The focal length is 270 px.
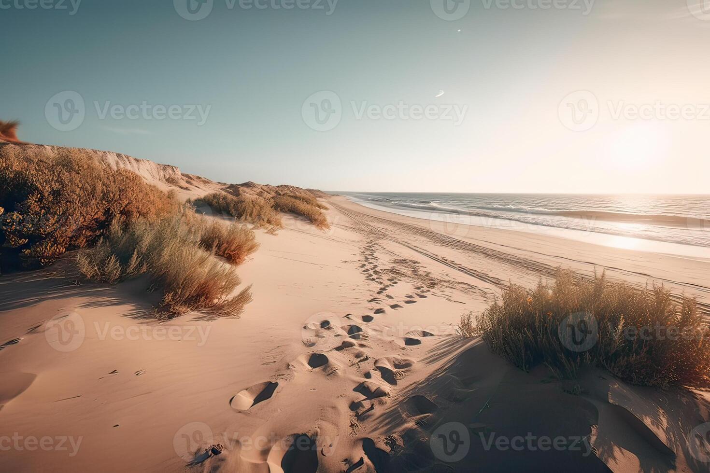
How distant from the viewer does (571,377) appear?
1.92m

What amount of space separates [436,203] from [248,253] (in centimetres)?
4469

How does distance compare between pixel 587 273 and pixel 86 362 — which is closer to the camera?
pixel 86 362

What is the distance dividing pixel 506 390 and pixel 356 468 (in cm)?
122

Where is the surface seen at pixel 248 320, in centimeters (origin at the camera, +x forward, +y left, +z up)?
(360, 141, -111)

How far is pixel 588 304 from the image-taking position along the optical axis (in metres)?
2.27

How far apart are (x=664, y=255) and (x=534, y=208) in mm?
28788

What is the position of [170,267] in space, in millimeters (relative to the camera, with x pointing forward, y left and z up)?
(3256, 2225, -375)

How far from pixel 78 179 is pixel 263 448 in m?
4.31

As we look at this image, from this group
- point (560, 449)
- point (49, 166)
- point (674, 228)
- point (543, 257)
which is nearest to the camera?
point (560, 449)

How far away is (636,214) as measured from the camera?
25.7m

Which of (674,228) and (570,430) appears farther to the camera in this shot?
(674,228)

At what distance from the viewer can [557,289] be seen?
2570 mm

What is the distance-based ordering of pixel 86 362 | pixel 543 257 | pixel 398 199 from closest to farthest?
pixel 86 362 < pixel 543 257 < pixel 398 199

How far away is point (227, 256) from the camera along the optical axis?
17.4 ft

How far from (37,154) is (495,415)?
818 cm

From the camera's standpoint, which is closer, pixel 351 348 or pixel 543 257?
pixel 351 348

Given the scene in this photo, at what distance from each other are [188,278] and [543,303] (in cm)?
379

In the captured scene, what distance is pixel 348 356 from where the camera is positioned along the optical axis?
3.05 metres

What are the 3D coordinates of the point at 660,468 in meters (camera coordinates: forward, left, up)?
(1.43, -1.62, -1.23)

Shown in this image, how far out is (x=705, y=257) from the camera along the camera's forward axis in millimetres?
10016

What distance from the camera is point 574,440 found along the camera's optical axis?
1584 millimetres

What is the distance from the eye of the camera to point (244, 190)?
21.0m
